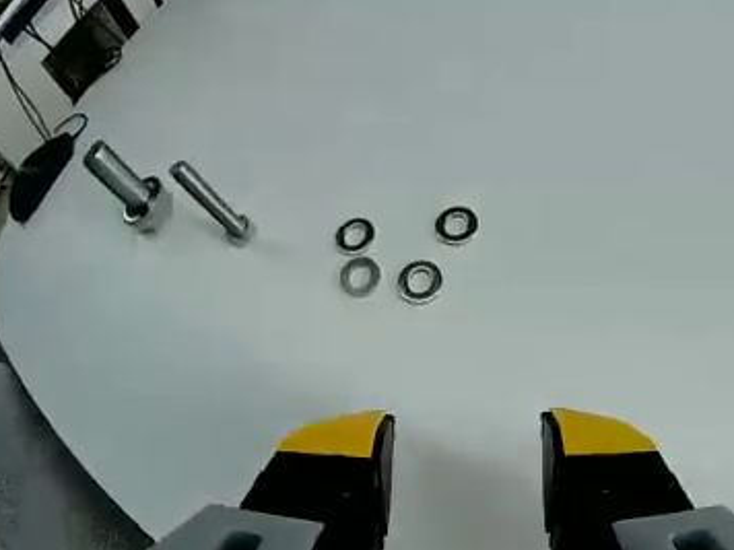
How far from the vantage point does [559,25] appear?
22.7 centimetres

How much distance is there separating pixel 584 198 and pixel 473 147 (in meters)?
0.06

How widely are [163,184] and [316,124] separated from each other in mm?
126

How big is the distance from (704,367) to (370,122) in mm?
213

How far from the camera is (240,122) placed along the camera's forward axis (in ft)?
0.94

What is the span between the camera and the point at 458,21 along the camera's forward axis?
259mm

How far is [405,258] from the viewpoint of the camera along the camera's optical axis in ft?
0.64

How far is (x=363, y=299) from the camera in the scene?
19.4 centimetres

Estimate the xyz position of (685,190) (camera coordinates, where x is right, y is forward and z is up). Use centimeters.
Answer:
(14.6, 15.7, 3.6)

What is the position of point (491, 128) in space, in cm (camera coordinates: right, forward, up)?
(6.4, 20.9, 7.6)

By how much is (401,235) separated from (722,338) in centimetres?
15.0

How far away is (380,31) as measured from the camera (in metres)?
0.28

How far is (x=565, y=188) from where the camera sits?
0.18 m

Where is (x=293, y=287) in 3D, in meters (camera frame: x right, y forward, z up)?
(-0.036, 0.209, -0.006)

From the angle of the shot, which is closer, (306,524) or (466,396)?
(306,524)

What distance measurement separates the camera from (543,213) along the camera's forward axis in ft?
0.59

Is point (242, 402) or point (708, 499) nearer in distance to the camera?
point (708, 499)

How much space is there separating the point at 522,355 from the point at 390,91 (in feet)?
0.57

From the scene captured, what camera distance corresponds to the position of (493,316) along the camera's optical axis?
170 millimetres

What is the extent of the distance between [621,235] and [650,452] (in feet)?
0.38

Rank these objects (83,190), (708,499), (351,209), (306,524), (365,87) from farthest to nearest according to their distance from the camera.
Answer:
1. (83,190)
2. (365,87)
3. (351,209)
4. (708,499)
5. (306,524)

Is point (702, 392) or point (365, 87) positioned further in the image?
point (365, 87)

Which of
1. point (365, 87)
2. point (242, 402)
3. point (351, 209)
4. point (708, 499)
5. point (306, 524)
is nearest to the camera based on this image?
point (306, 524)
